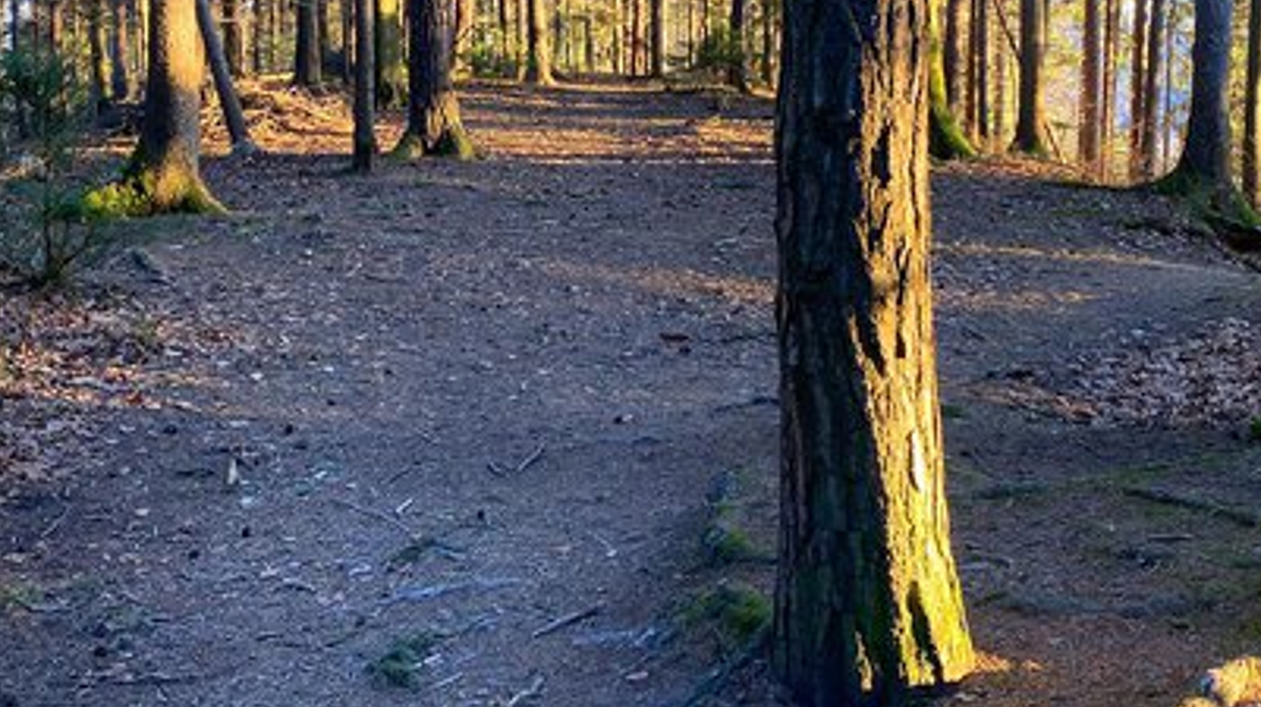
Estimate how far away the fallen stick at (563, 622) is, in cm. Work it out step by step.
Edge pixels: (532, 634), (602, 608)
True size ≈ 29.7 cm
Size in the image = √((602 − 532)² + (634 − 608)²) = 75 px
Focal length ≈ 1230 px
Distance = focal length × true size ÷ size in the image = 1230 × 29.7 ÷ 75 = 487.1 cm
